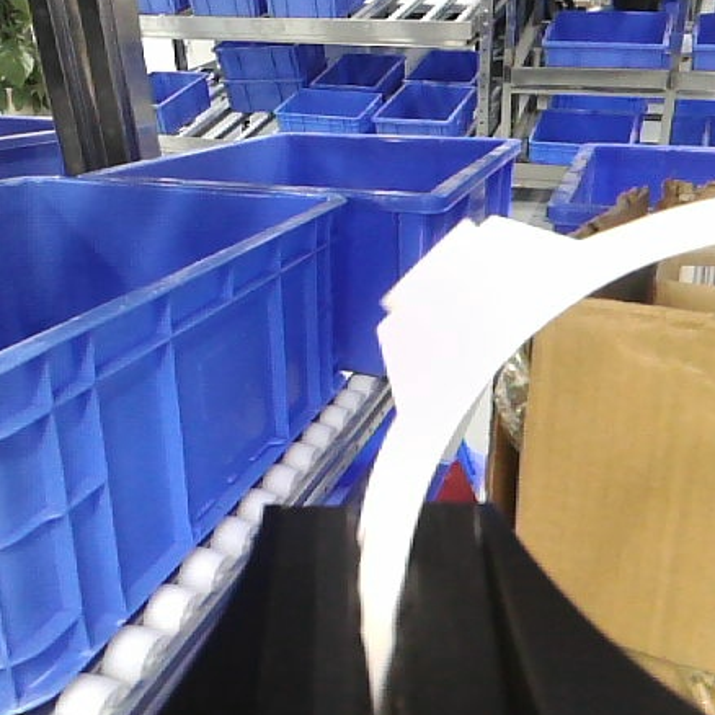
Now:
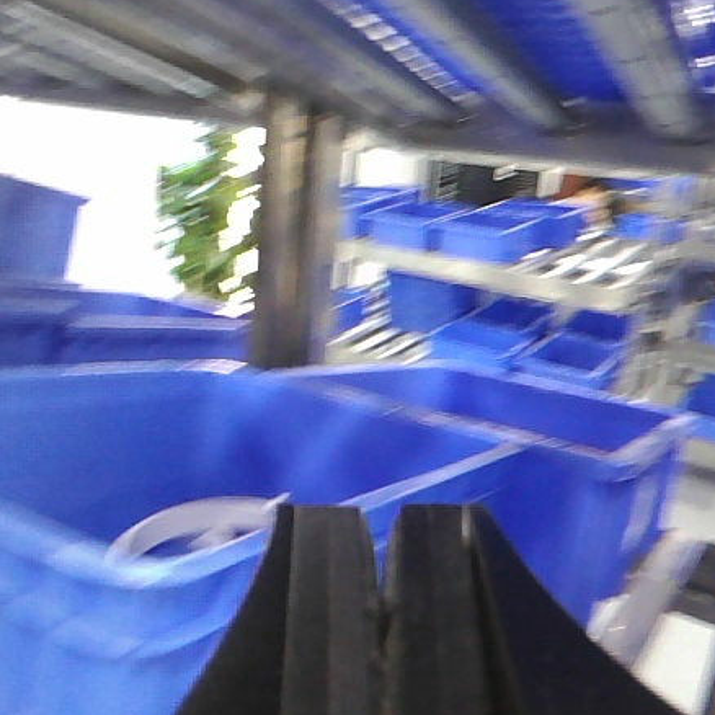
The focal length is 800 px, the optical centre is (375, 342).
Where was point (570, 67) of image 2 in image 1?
out of view
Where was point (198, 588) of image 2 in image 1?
[12, 386]
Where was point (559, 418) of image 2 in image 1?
[398, 167]
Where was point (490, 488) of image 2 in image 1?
[318, 243]
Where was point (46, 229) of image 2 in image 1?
out of view
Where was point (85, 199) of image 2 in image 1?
out of view
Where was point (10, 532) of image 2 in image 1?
out of view
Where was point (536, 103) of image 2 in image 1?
out of view
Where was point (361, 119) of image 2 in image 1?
out of view
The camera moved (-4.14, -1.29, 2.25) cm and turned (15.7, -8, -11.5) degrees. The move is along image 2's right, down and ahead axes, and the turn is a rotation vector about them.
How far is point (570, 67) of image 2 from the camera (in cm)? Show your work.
Same point in image 1: out of view, so can't triangulate
Depth by eye ≈ 80.3 cm
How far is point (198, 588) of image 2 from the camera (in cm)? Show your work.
Same point in image 1: (12, 386)
Lens distortion: small
With the camera's turn undone = (12, 386) rotated by (-15.7, 8, 11.5) degrees = (104, 542)
Parallax in x = 104 - 198 = -94 px
Pixels from centre = 104 - 375 = -271 px
Depth = (focal length · move right - pixels from centre · move ahead) / parallax = (800 · (-4.14) - (-271) · 2.25) / (-94) = (-3312 - (-609.75)) / (-94) = -2702.25 / (-94) = 28.7 cm
